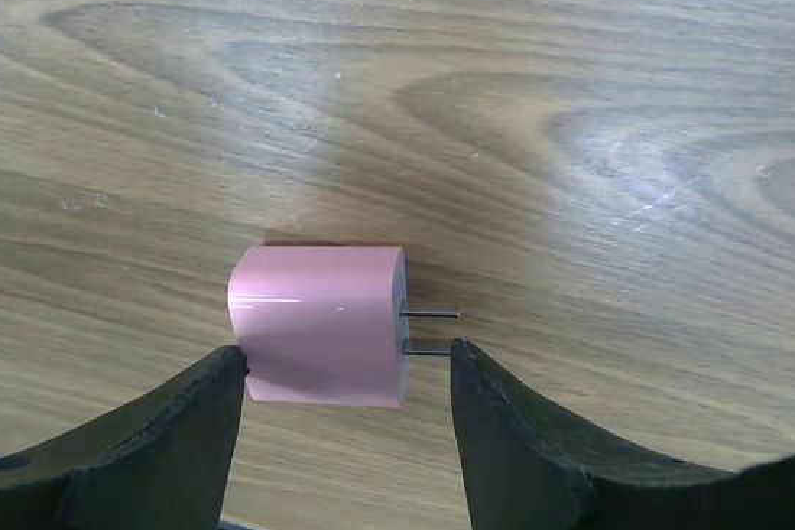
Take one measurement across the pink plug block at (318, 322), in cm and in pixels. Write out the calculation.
Actual size ≈ 4.2 cm
Edge pixels: (318, 246), (318, 403)
Size in pixels = 403 − 246 = 157 px
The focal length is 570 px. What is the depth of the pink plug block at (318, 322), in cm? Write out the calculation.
Depth = focal length × actual size ÷ size in pixels = 570 × 4.2 ÷ 157 = 15.2 cm
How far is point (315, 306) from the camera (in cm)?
14.0
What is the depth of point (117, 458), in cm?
7.7
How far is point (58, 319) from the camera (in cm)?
19.2
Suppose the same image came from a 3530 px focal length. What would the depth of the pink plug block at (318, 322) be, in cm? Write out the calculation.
Depth = focal length × actual size ÷ size in pixels = 3530 × 4.2 ÷ 157 = 94.4 cm
